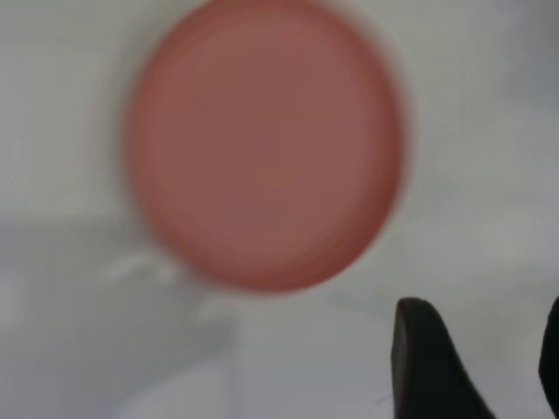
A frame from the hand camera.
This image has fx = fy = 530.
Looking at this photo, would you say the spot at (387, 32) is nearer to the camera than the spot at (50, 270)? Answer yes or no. no
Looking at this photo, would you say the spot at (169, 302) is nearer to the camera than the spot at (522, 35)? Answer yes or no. yes
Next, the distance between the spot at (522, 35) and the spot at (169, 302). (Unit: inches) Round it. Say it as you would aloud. fourteen inches
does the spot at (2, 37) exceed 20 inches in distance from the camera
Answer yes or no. no
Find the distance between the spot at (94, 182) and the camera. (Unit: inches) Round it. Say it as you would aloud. fourteen inches
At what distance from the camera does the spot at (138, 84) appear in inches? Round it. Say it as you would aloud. fourteen inches
